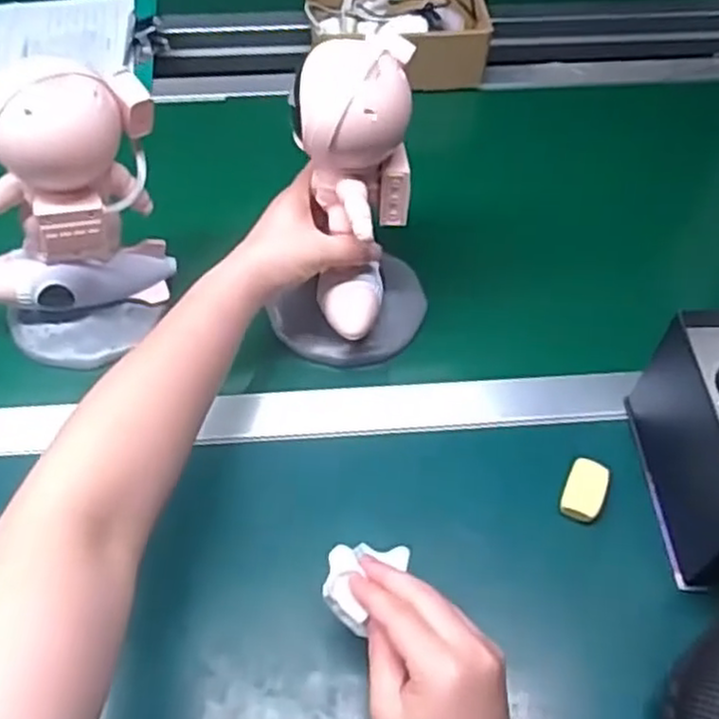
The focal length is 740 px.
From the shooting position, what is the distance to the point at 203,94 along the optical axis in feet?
2.697

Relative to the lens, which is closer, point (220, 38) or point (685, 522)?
point (685, 522)

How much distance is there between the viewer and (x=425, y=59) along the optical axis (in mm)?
786

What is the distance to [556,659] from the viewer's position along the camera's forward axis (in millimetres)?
470

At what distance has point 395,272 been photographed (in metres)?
0.629

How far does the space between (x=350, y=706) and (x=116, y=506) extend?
0.193 metres

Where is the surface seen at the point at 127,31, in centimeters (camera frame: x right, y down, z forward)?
(-27.5, -38.8, 85.2)

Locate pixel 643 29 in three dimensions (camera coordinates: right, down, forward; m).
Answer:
(0.415, -0.483, 1.070)

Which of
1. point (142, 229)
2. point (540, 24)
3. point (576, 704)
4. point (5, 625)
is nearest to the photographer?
point (5, 625)

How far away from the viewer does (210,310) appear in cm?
46.9

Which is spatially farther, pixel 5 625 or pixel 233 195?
pixel 233 195

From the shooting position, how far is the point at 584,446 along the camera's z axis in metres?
0.552

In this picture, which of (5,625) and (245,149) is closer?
(5,625)

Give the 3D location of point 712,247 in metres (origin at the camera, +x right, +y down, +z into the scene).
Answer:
(0.609, -0.194, 1.285)

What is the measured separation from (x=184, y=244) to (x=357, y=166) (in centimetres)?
40.6

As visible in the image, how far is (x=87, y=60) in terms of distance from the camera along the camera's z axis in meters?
0.822

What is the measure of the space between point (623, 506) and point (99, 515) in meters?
0.351

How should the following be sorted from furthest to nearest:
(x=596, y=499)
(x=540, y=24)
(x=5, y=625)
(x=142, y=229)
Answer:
1. (x=540, y=24)
2. (x=142, y=229)
3. (x=596, y=499)
4. (x=5, y=625)

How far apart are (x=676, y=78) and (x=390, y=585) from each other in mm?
737

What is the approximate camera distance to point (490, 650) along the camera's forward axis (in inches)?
15.23

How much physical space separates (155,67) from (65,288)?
1.284ft

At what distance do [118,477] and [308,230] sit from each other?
233 millimetres

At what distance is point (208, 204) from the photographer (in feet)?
2.781
